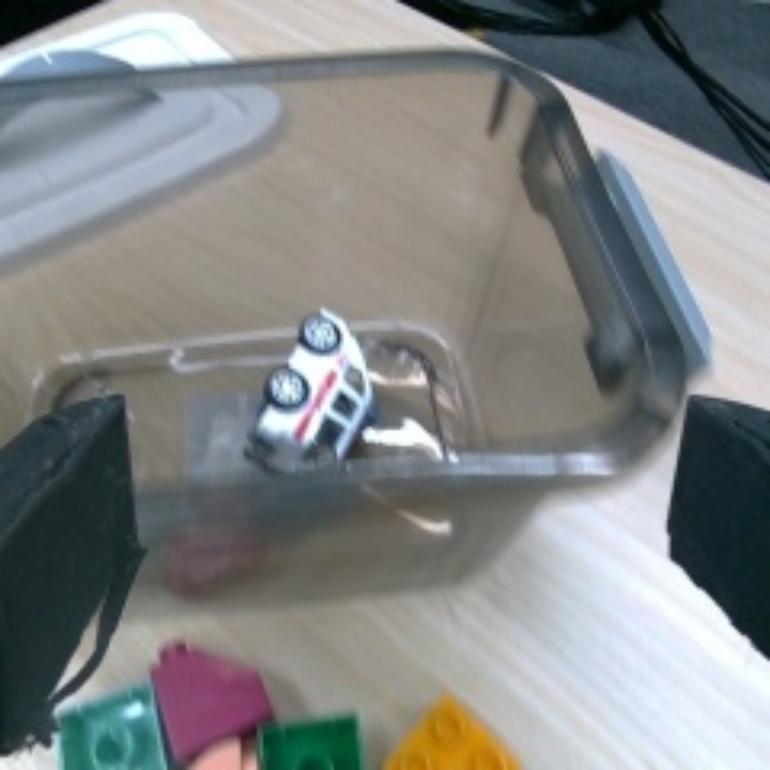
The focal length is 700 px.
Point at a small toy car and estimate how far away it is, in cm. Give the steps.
Location: (316, 409)
Edges: (273, 373), (359, 429)
Apparent size = √((359 − 273)² + (429 − 373)²) = 103 px
Actual size ≈ 3.9 cm
Distance from the camera = focal length × actual size / apparent size = 700 × 3.9 / 103 = 26.5 cm
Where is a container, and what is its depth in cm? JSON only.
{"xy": [364, 168], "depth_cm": 26.8}
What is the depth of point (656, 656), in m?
0.248
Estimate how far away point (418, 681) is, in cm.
24.5
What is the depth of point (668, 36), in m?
1.594
